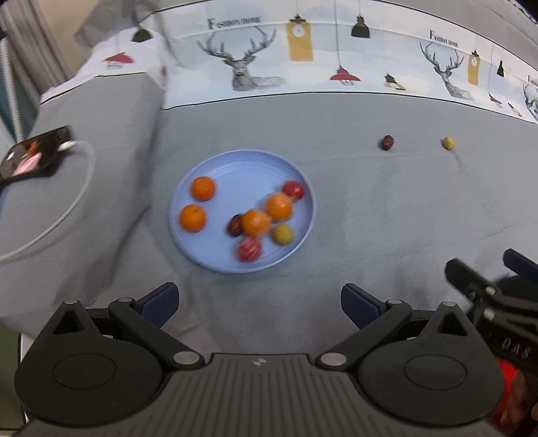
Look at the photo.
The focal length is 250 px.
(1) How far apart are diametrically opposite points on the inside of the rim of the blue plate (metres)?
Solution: 0.19m.
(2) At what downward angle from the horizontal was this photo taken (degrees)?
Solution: 60°.
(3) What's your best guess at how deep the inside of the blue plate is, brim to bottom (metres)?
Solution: 0.02m.
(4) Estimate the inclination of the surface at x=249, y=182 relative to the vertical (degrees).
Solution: 86°.
